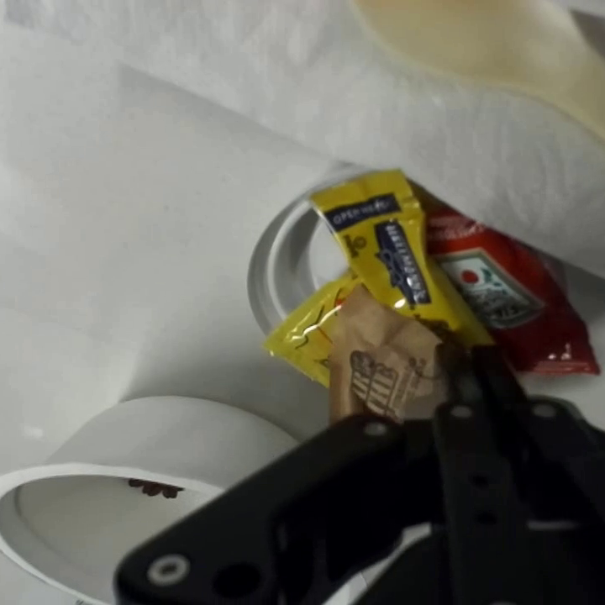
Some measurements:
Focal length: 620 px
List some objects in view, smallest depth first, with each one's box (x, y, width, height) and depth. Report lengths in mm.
1. yellow mustard packet: [311, 170, 182, 177], 161 mm
2. red ketchup packet: [427, 208, 173, 167], 167 mm
3. yellow mustard packet: [264, 271, 98, 116], 197 mm

